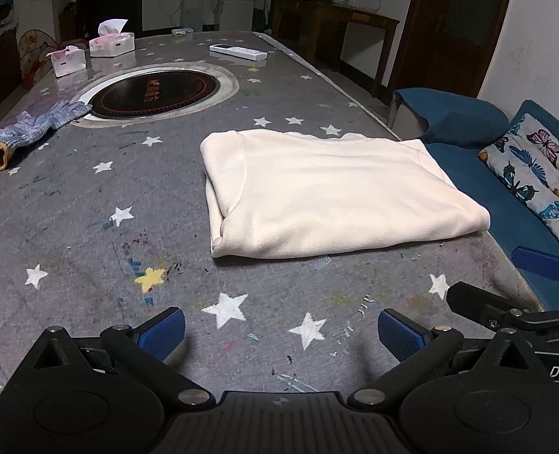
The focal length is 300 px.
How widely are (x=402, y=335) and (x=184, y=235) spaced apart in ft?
0.58

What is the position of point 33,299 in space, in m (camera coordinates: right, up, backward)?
(-0.189, -0.053, -0.169)

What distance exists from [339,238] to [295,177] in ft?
0.23

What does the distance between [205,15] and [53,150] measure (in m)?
4.61

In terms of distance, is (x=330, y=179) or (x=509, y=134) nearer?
(x=330, y=179)

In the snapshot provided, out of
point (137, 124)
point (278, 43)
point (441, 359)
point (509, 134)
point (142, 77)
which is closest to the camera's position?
point (441, 359)

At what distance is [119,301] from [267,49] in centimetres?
74.2

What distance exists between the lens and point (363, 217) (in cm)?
23.0

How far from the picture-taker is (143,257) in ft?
0.69

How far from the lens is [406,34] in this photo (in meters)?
1.86

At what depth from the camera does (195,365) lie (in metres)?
0.16

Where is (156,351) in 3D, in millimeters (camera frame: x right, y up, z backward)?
(-49, -49, -105)

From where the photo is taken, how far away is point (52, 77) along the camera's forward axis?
54.8 centimetres

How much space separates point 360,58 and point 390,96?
62.5cm

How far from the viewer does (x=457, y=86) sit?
1698 millimetres

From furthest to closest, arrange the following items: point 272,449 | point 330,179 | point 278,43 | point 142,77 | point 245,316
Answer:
point 278,43, point 142,77, point 330,179, point 245,316, point 272,449

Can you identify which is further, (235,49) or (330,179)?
(235,49)

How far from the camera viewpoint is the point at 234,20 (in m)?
3.58

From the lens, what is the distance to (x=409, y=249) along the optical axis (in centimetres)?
24.7

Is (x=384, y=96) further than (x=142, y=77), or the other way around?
(x=384, y=96)

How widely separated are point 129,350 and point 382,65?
2.79 meters

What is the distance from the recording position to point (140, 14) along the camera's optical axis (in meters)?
3.28

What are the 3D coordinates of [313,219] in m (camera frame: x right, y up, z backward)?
(0.025, 0.006, -0.219)
